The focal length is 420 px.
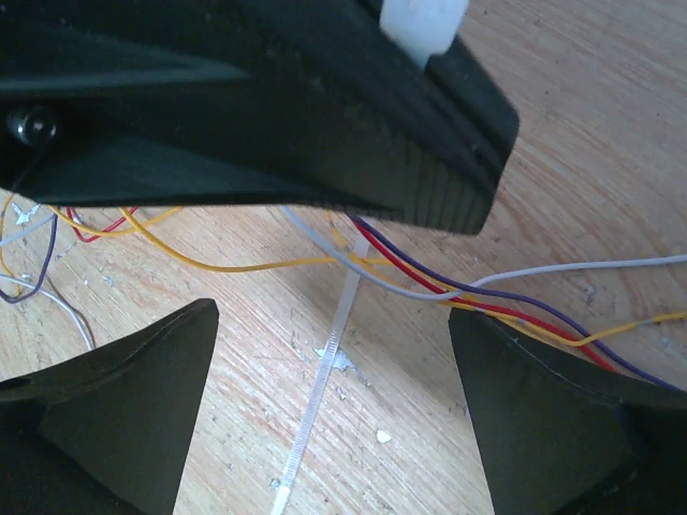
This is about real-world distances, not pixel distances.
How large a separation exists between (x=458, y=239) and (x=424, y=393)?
0.059 meters

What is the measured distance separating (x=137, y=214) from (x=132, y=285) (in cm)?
3.6

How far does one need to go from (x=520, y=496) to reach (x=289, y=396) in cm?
10.7

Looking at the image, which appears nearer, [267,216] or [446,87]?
[446,87]

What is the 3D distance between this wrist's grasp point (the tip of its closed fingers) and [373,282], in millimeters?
26

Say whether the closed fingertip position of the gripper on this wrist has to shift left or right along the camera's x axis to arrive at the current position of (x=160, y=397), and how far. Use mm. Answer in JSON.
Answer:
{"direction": "left", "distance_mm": 41}

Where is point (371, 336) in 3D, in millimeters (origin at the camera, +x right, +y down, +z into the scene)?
(10, 30, 167)

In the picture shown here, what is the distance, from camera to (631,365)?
5.38 inches

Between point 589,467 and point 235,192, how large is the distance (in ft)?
0.231

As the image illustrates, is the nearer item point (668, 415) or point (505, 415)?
point (668, 415)

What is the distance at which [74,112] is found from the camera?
0.065 metres

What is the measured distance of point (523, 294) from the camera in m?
0.148

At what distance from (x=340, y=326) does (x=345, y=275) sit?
0.021 meters

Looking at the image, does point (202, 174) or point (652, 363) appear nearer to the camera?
point (202, 174)

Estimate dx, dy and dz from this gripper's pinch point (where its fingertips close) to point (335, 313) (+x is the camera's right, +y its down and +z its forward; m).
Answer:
(0.001, 0.004, 0.024)

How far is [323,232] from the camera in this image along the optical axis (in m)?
0.175

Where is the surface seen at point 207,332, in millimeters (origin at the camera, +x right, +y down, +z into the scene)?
(-46, 24, 139)

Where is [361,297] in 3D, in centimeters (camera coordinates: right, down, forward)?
(0.6, 1.5, 16.9)

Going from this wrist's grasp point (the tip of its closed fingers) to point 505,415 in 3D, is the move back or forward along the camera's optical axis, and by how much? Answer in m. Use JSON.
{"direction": "back", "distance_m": 0.047}

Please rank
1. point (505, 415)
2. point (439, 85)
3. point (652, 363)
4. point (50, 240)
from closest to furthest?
point (439, 85) → point (505, 415) → point (652, 363) → point (50, 240)

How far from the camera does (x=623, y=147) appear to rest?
13.8 centimetres

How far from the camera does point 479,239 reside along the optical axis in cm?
15.4

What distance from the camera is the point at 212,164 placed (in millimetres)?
66

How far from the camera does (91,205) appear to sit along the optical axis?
70 mm

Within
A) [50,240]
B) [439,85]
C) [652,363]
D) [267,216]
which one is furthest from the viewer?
[50,240]

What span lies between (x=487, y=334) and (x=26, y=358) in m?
0.254

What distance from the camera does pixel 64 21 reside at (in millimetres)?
49
